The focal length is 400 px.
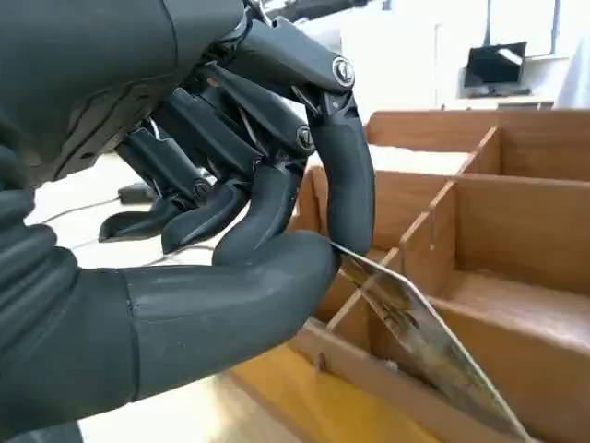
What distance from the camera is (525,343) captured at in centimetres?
11.8

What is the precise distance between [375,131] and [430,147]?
0.045 metres

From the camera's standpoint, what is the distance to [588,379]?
0.107m

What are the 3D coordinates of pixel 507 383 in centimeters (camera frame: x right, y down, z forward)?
(7.2, 5.5, 12.8)

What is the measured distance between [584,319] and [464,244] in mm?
62

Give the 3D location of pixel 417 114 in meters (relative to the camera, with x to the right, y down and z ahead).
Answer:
(0.078, -0.068, 0.247)

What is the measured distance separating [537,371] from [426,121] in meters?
0.167

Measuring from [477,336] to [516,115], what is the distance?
0.130 metres

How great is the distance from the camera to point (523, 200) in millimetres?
167

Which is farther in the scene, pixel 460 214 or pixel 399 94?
pixel 399 94

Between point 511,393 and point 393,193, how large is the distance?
11.8cm

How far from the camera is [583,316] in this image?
153 millimetres

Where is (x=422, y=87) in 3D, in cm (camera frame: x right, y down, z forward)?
(19.1, -20.0, 57.5)

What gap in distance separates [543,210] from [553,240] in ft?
0.046

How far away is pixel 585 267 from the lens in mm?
158

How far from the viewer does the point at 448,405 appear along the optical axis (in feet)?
0.361

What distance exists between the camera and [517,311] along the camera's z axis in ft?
0.546

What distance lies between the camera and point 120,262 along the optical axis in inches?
16.72

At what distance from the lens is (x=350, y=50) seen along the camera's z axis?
1.683 feet
